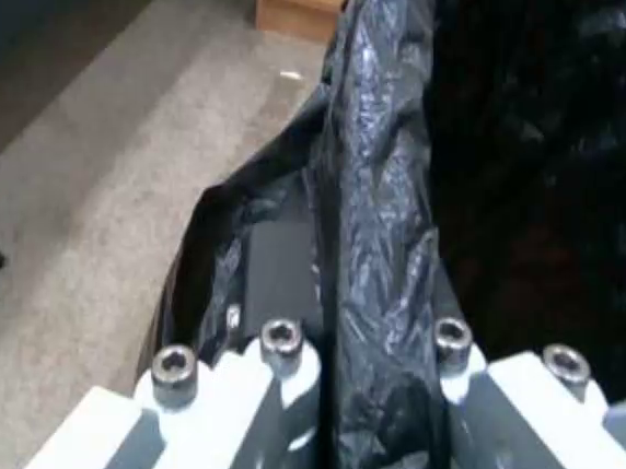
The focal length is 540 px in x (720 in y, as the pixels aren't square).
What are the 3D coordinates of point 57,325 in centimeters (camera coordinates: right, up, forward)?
(-27.1, -7.2, 55.3)

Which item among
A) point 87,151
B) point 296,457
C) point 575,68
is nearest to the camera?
point 296,457

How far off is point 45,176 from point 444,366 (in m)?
0.709

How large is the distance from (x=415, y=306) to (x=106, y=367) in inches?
19.79

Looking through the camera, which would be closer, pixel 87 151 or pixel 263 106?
pixel 87 151

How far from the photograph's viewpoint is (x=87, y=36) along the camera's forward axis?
931 millimetres

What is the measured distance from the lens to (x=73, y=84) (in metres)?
0.833

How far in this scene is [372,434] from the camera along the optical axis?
0.086m

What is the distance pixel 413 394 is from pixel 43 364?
527mm

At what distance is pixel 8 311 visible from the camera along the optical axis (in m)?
0.553

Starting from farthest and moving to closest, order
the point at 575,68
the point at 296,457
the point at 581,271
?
1. the point at 581,271
2. the point at 575,68
3. the point at 296,457

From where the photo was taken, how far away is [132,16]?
1.005 meters

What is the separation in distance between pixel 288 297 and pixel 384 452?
2.9 centimetres

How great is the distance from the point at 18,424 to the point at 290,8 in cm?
74.8

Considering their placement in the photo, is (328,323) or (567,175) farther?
(567,175)

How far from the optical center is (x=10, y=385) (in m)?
0.502

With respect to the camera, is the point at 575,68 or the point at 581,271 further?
the point at 581,271

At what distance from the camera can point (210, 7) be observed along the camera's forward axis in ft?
3.517

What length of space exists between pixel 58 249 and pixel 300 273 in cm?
58.9

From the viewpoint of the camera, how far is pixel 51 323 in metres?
0.553

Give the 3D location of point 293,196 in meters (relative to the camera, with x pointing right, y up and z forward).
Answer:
(-0.005, 0.007, 0.136)

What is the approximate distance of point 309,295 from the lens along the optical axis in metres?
0.103

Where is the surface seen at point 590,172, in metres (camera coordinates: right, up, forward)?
(0.102, 0.018, 0.204)
